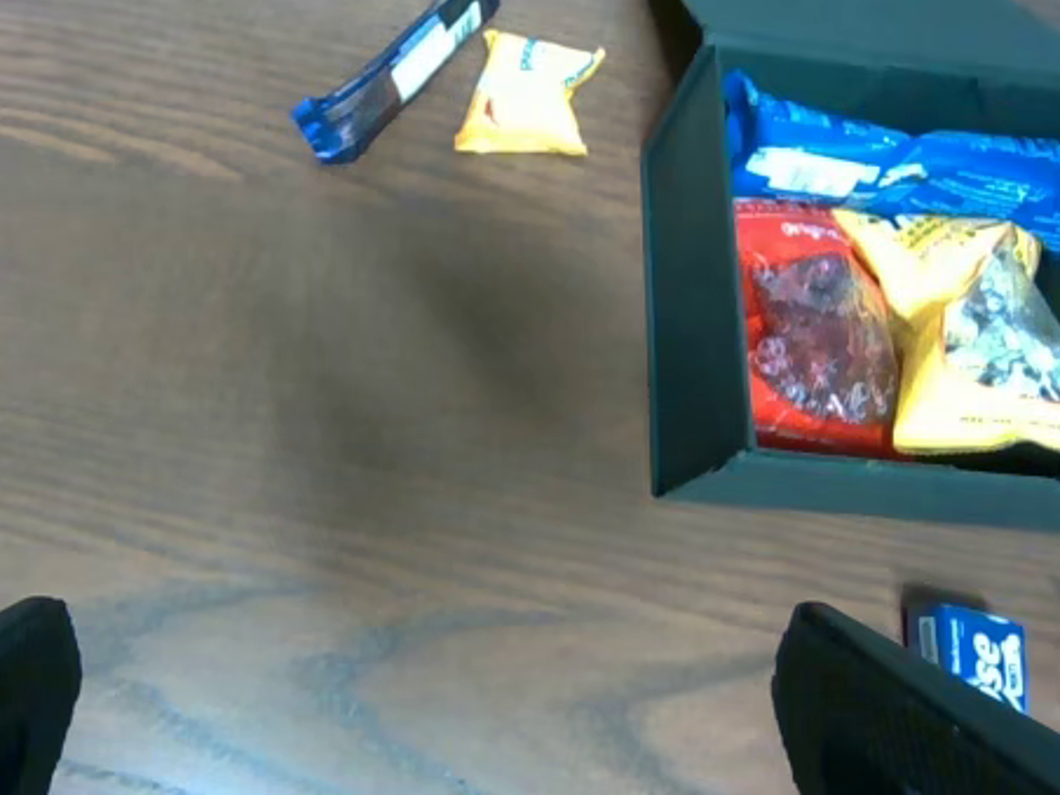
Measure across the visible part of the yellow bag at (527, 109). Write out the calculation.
True size: about 5.6 cm
Opposite edges: (520, 152), (540, 41)
Size in the image = sqrt((540 - 520)^2 + (152 - 41)^2) = 113 px
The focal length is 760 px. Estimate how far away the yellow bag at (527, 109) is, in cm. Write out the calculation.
Depth = focal length * true size / size in the image = 760 * 5.6 / 113 = 37.7 cm
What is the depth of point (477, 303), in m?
0.355
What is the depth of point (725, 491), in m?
0.309
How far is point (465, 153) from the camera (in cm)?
38.3
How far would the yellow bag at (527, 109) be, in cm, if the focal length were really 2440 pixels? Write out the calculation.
Depth = focal length * true size / size in the image = 2440 * 5.6 / 113 = 120.9 cm
